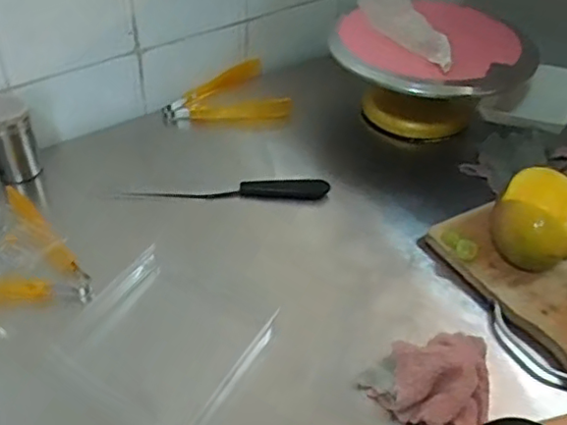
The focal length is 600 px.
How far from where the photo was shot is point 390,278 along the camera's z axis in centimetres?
72.8

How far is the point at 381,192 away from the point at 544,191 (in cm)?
21.8

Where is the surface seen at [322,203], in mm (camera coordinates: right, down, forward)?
(51, -12, 816)

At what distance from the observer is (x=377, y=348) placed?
65.5 centimetres

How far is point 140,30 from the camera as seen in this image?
0.880 meters

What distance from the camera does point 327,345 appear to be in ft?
2.146

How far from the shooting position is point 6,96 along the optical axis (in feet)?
2.434

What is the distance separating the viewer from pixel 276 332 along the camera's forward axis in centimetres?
64.9

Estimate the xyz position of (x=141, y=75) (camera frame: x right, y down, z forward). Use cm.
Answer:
(-22.3, -21.7, 92.3)

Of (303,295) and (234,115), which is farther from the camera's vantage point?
(234,115)

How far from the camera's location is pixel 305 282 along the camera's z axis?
0.703 m

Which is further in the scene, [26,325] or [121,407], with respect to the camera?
[26,325]

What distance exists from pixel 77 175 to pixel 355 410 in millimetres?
496

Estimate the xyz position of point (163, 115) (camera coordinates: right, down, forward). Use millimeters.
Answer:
(-191, -154, 934)

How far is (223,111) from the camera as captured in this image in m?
0.942

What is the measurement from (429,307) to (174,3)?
0.585 metres

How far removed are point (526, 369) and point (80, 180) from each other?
0.599 m

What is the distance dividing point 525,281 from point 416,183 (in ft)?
0.743

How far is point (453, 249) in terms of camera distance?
0.740m

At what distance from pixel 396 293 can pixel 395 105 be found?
343 mm

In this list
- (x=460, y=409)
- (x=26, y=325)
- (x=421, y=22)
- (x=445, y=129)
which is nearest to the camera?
(x=460, y=409)

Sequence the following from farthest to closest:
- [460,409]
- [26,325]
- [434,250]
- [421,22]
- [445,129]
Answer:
[445,129] > [421,22] > [434,250] > [26,325] > [460,409]

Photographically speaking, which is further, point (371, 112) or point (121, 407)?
point (371, 112)
